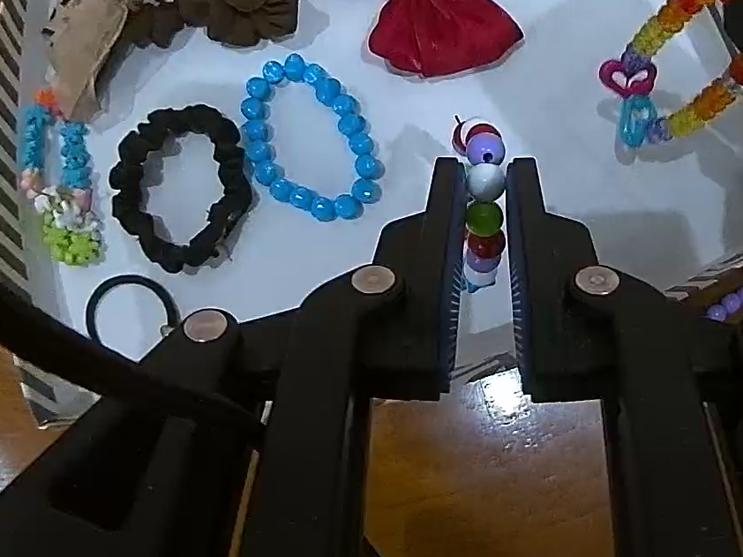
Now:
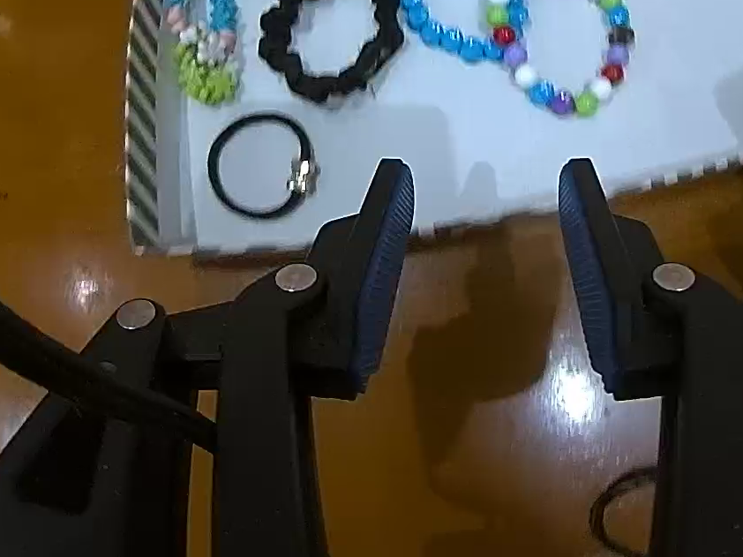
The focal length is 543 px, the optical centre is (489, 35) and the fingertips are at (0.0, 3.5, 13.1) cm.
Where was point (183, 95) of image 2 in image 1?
[51, 253]
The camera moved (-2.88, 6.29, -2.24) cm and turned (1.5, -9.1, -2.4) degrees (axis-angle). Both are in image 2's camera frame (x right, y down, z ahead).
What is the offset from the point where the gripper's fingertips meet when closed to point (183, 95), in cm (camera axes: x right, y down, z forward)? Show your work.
Same point in image 1: (51, 253)
Lens distortion: too large to triangulate
Estimated depth ≈ 20.6 cm
Right of the camera ≈ -13.2 cm
Down from the camera ≈ 2.6 cm
From the fingertips = (right, down, depth) - fingertips = (-13.2, 2.6, 20.6) - (0.0, 3.5, 13.1) = (-13.2, -0.9, 7.5) cm
Would closing now pinch that exact spot? no
